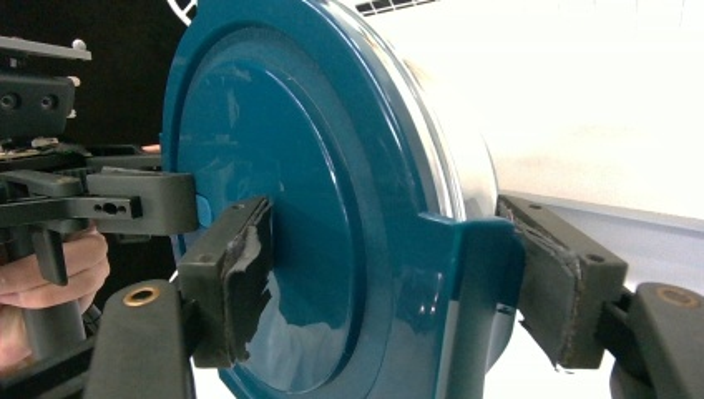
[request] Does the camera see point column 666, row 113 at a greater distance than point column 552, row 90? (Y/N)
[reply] N
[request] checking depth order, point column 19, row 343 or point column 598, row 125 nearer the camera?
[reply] point column 19, row 343
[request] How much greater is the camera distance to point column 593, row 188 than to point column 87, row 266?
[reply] 45 mm
